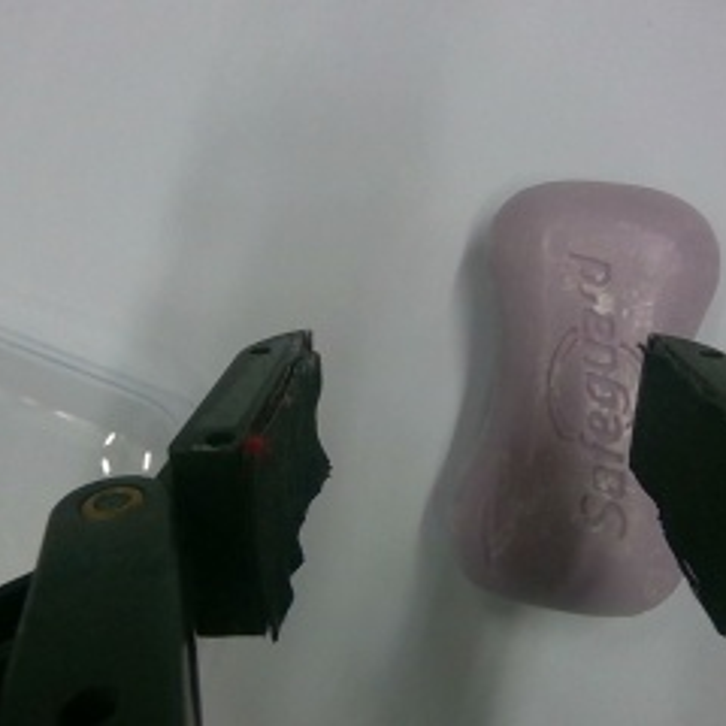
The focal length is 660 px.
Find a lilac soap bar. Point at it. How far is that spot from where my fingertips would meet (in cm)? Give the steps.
Where the fingertips would meet: at (476, 375), depth ≈ 11.2 cm
Lilac soap bar: at (576, 409), depth ≈ 13.1 cm
Ahead = object depth - fingertip depth = 13.1 - 11.2 = 1.9 cm
Right of the fingertips ≈ 2.2 cm
Down from the fingertips ≈ 0.7 cm
Total distance = sqrt(ahead^2 + right^2 + down^2) = sqrt(1.9^2 + 2.2^2 + 0.7^2) = 3.0 cm
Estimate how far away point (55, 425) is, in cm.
17.5
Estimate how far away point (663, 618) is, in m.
0.155
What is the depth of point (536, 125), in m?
0.169
